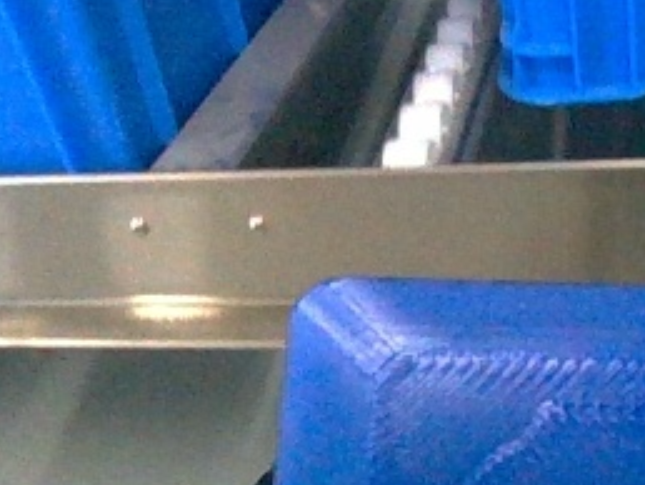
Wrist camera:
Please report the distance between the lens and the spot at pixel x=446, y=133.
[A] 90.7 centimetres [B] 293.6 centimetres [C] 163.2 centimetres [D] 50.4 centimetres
[D] 50.4 centimetres
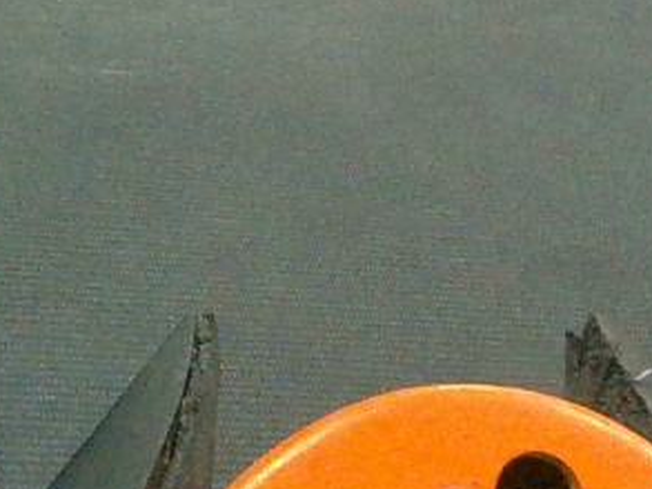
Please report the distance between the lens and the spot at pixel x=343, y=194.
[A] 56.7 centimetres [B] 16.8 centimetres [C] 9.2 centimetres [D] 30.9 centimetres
[D] 30.9 centimetres
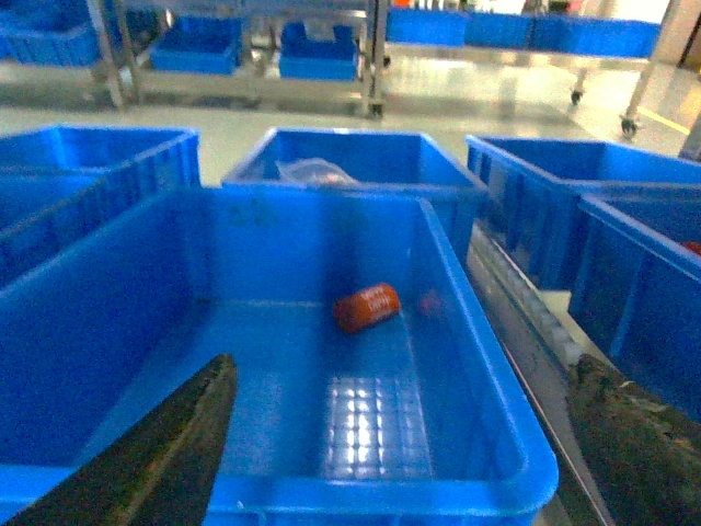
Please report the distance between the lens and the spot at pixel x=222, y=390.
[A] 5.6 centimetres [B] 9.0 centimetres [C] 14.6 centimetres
[B] 9.0 centimetres
